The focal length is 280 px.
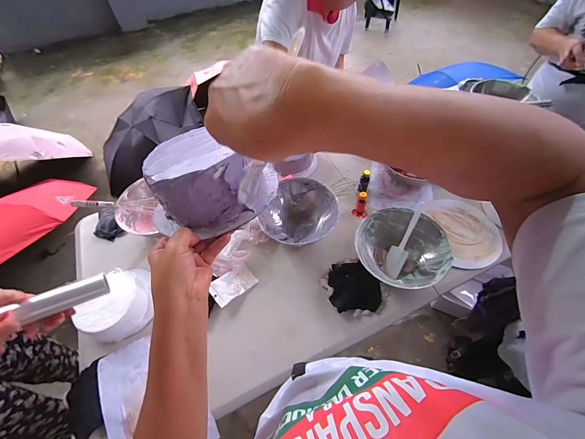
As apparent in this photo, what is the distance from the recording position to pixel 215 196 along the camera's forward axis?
0.362 metres

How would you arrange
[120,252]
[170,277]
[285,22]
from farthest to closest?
1. [120,252]
2. [285,22]
3. [170,277]

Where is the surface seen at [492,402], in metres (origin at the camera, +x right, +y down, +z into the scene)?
(0.160, 0.146, 0.225)

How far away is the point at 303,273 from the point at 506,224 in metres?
0.622

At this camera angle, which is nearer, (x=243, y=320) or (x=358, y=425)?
(x=358, y=425)

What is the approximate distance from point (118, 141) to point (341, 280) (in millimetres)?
2071

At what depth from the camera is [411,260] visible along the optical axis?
2.724 ft

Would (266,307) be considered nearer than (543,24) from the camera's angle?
Yes

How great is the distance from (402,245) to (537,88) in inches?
48.75

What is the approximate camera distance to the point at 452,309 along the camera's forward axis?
4.816 feet

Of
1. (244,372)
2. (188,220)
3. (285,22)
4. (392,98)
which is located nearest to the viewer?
(392,98)

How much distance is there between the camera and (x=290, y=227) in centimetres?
92.7

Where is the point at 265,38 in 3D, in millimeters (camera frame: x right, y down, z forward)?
(-78, -519, 808)

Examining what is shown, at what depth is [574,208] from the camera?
7.63 inches

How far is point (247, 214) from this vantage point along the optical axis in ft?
1.289

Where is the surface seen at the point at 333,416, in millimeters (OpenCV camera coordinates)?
(37, 180, 257)

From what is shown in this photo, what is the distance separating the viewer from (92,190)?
1.878 metres

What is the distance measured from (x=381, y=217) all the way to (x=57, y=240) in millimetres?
2137

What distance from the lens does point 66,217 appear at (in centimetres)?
159.8

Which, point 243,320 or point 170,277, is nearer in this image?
point 170,277

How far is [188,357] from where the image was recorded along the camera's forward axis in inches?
12.52

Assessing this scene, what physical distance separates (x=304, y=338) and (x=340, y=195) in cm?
47.4

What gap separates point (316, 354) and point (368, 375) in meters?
0.439
